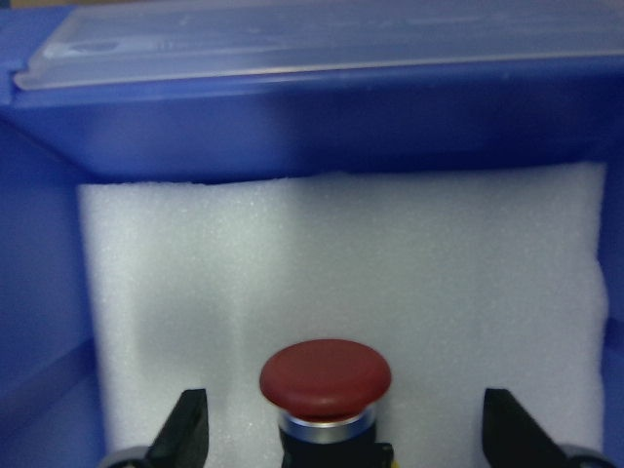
### For my lab report, what is the width of the red mushroom-capped push button?
Around 4 cm.

### Tell me the distance between the camera and the red mushroom-capped push button.
Around 12 cm.

